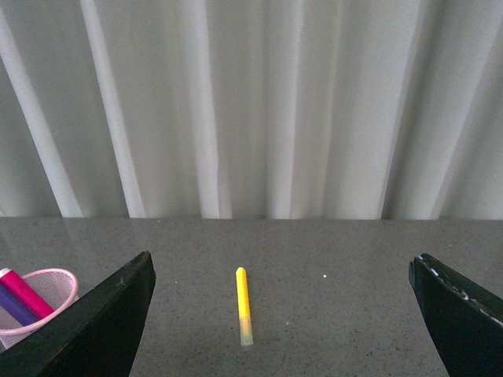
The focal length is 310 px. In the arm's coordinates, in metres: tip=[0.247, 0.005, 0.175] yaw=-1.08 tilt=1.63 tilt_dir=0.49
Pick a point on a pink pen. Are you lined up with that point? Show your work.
Pink pen: at (25, 293)
Where the gripper would land if lowered straight down: below the image
Error right in the image ≈ -0.276 m
Error up in the image ≈ 0.186 m
Image right, in the arm's axes = (cos(yaw), sin(yaw)) = (cos(-1.08), sin(-1.08)) = (0.471, -0.882)
Image up, in the arm's axes = (-sin(yaw), cos(yaw)) = (0.882, 0.471)
Move = error right * image right + error up * image up = -0.276 * (0.471, -0.882) + 0.186 * (0.882, 0.471) = (0.034, 0.331) m
Goal = tip + move = (0.247, 0.005) + (0.034, 0.331) = (0.281, 0.336) m
Length of the move = sqrt(0.034^2 + 0.331^2) = 0.333 m
Lined up (within 0.02 m)? 0.333 >= 0.02, so no
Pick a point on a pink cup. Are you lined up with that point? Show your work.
Pink cup: at (49, 293)
Where the gripper would land if lowered straight down: below the image
Error right in the image ≈ -0.272 m
Error up in the image ≈ 0.213 m
Image right, in the arm's axes = (cos(yaw), sin(yaw)) = (cos(-1.08), sin(-1.08)) = (0.471, -0.882)
Image up, in the arm's axes = (-sin(yaw), cos(yaw)) = (0.882, 0.471)
Move = error right * image right + error up * image up = -0.272 * (0.471, -0.882) + 0.213 * (0.882, 0.471) = (0.060, 0.340) m
Goal = tip + move = (0.247, 0.005) + (0.060, 0.340) = (0.307, 0.345) m
Length of the move = sqrt(0.060^2 + 0.340^2) = 0.345 m
Lined up (within 0.02 m)? 0.345 >= 0.02, so no
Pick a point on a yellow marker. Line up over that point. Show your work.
Yellow marker: at (244, 305)
Where the gripper would land if lowered straight down: below the image
Error right in the image ≈ -0.027 m
Error up in the image ≈ 0.244 m
Image right, in the arm's axes = (cos(yaw), sin(yaw)) = (cos(-1.08), sin(-1.08)) = (0.471, -0.882)
Image up, in the arm's axes = (-sin(yaw), cos(yaw)) = (0.882, 0.471)
Move = error right * image right + error up * image up = -0.027 * (0.471, -0.882) + 0.244 * (0.882, 0.471) = (0.202, 0.139) m
Goal = tip + move = (0.247, 0.005) + (0.202, 0.139) = (0.449, 0.144) m
Length of the move = sqrt(0.202^2 + 0.139^2) = 0.245 m
Lined up before the move (within 0.02 m)? 0.245 >= 0.02, so no
